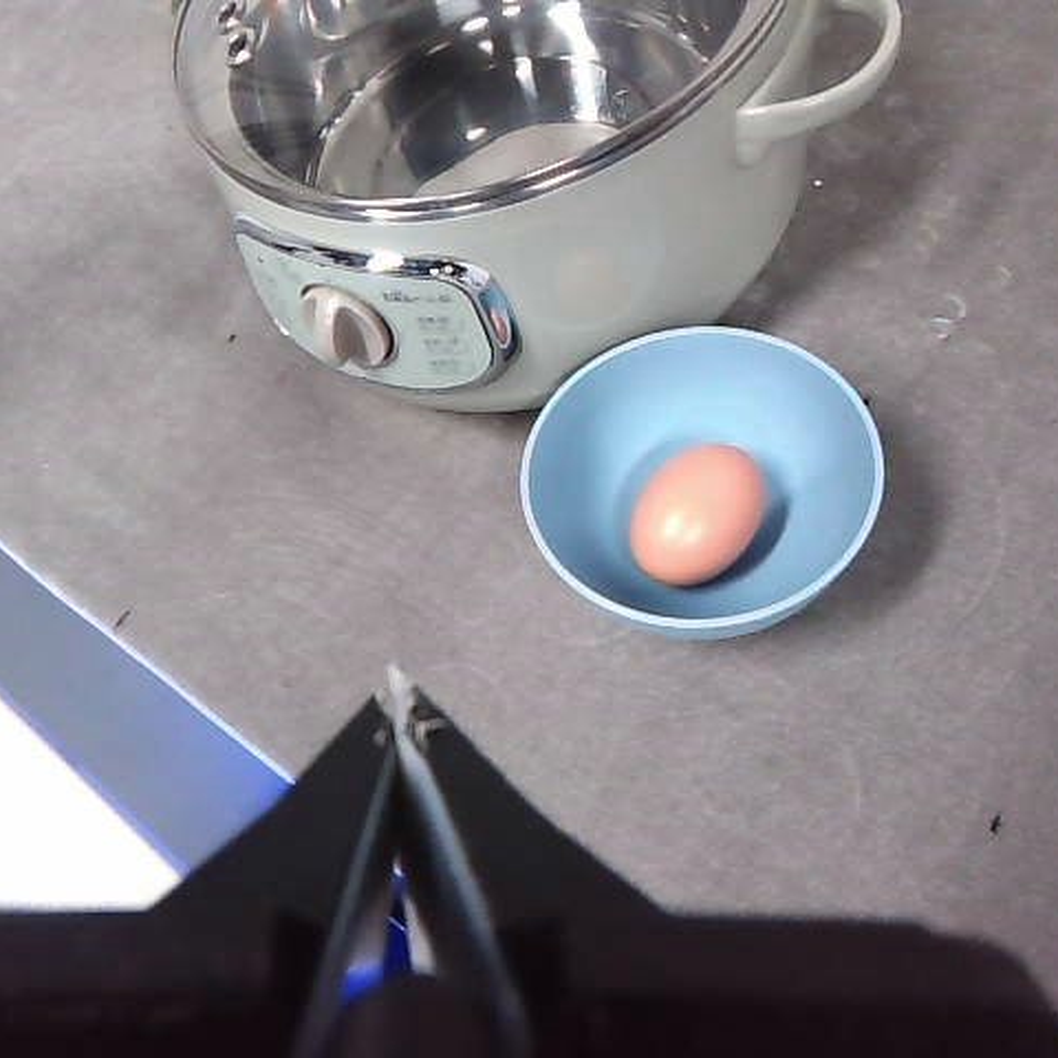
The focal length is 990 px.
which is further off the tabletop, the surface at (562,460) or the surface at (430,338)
the surface at (430,338)

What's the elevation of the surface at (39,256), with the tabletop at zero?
0.0 centimetres

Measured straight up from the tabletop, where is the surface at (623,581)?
1.7 centimetres

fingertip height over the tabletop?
24.5 centimetres

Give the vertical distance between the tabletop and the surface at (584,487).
2.3 centimetres

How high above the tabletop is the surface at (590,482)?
2.2 centimetres

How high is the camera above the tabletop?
37.1 centimetres

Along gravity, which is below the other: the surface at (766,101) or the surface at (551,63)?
the surface at (551,63)

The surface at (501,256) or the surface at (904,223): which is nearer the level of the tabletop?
the surface at (904,223)

